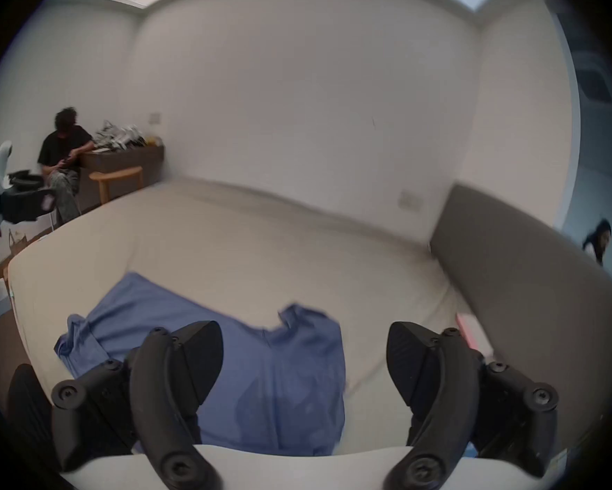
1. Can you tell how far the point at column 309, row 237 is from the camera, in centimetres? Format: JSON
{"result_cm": 92.8}
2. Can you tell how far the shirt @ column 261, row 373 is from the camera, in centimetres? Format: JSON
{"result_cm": 35.7}
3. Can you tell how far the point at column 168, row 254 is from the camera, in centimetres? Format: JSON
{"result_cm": 58.5}
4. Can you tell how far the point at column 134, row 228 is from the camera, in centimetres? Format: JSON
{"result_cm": 64.5}
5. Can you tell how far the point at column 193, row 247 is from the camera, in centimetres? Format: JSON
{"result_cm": 65.8}
